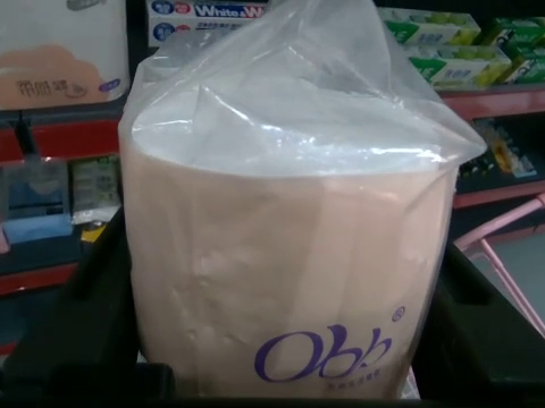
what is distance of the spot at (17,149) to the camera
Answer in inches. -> 14.5 inches
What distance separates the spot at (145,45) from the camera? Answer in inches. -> 17.1 inches
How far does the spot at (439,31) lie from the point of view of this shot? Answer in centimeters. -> 57.9 centimeters
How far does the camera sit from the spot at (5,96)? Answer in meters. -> 0.341 meters
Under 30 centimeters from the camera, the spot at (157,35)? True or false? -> False
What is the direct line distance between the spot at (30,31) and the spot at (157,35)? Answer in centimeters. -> 15.6 centimeters
